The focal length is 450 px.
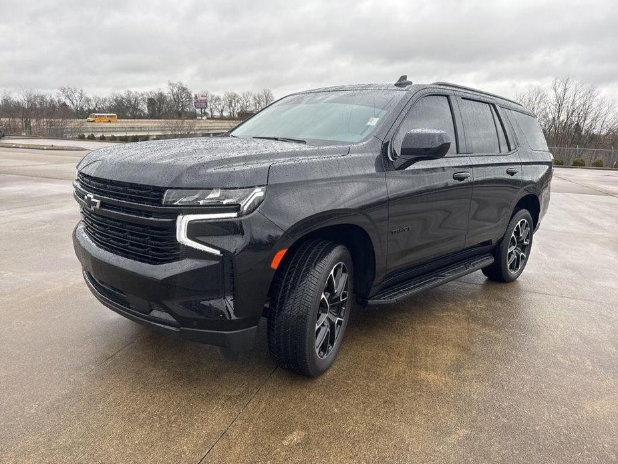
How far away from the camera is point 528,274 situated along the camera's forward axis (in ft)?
16.9

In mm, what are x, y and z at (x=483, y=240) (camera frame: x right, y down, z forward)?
(1614, 77, 4129)

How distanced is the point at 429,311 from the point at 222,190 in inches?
97.6

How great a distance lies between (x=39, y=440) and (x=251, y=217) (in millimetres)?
1472

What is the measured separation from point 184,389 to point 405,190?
189 cm

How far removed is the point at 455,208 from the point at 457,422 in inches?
68.9

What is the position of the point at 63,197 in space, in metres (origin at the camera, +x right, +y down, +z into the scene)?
(-4.77, -0.67, 8.69)

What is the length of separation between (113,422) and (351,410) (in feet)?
4.11

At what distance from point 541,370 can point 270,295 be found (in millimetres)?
1912

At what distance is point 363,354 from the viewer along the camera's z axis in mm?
3098

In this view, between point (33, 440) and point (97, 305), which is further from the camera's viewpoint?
point (97, 305)

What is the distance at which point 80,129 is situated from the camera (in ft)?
154

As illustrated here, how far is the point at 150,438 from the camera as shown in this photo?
85.9 inches

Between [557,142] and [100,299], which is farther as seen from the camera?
[557,142]

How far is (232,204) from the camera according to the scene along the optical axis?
2.17 m

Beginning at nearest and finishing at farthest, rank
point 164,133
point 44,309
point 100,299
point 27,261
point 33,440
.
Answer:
1. point 33,440
2. point 100,299
3. point 44,309
4. point 27,261
5. point 164,133

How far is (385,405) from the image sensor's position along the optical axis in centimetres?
253

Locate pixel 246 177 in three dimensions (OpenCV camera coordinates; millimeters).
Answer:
(-313, -271, 2223)

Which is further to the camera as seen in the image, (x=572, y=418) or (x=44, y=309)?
(x=44, y=309)

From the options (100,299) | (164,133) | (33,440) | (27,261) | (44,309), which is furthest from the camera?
(164,133)

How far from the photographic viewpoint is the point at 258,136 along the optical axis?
3.56 meters

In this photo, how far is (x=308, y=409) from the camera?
8.09ft

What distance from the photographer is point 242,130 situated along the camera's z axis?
392 centimetres
